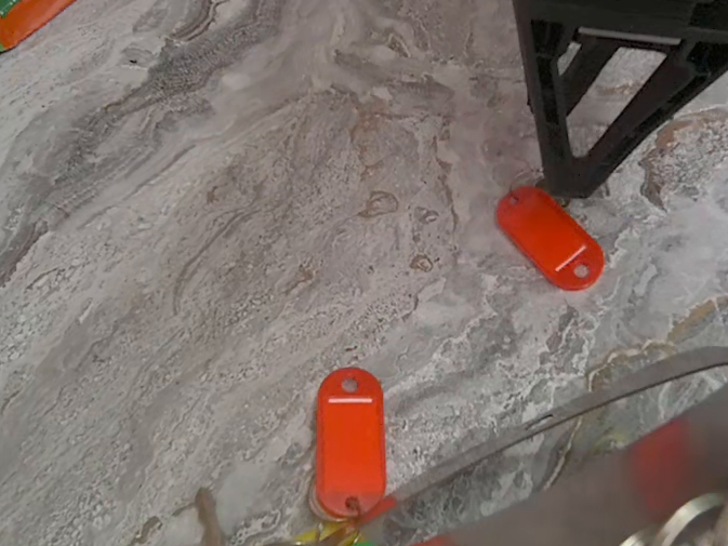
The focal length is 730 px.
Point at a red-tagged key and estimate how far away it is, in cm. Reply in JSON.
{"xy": [564, 252], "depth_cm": 26.6}
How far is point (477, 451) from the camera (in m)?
0.235
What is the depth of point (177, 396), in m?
0.263
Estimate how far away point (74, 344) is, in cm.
28.1
